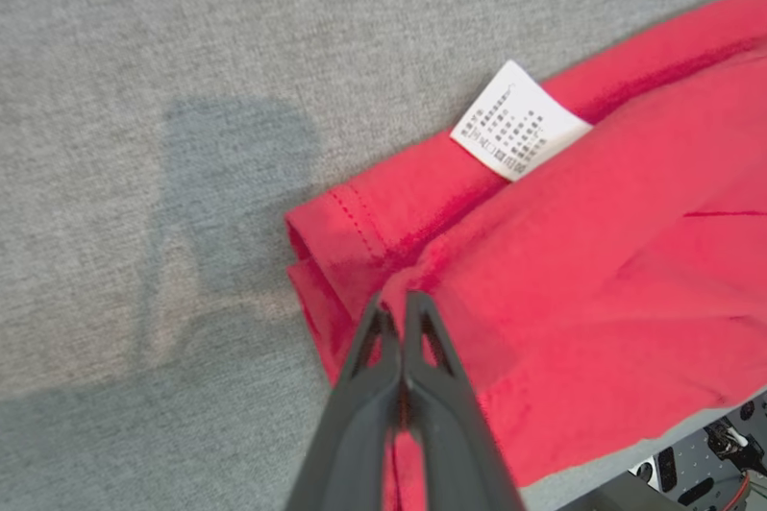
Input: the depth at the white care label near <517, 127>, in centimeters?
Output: 14 cm
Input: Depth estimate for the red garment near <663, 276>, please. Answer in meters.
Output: 0.16 m
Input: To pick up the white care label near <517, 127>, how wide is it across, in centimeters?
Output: 3 cm
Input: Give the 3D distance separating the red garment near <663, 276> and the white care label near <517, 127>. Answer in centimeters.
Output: 7 cm
